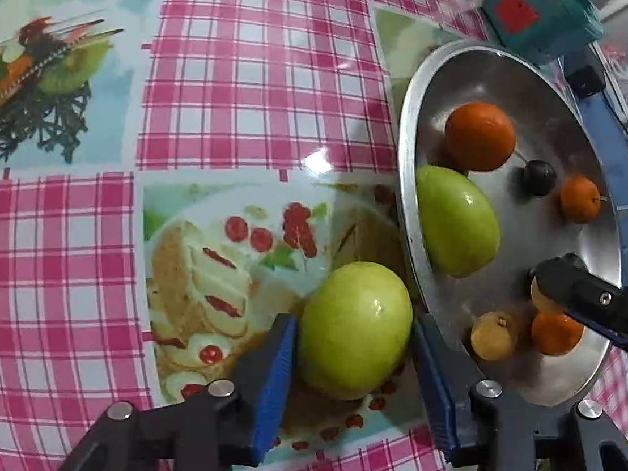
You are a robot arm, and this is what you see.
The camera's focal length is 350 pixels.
Input: How wide is the green fruit, for grasping purposes? A rough figure will do. Answer in a sentence.
Output: To fit around the green fruit, the fingers should spread 4 centimetres.
Input: Along the viewing direction, how far away is the green fruit? A rough figure will do. Answer in a sentence.
Output: The green fruit lies at roughly 11 centimetres from the camera.
Input: Let me check the distance from the steel bowl at pixel column 405, row 149 to the green fruit at pixel column 354, row 331. A rough figure will do. Answer in a sentence.
Output: A string stretched from the steel bowl to the green fruit would measure 7 centimetres.
